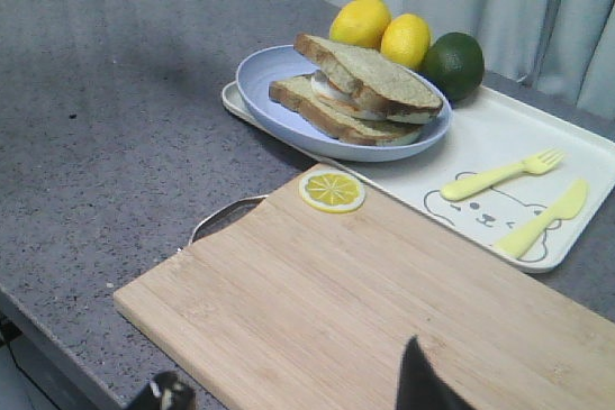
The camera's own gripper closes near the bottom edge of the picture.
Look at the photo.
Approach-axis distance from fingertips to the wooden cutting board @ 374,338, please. 9.2 inches
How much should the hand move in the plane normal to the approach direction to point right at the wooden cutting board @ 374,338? right by 2.3 inches / down by 4.4 inches
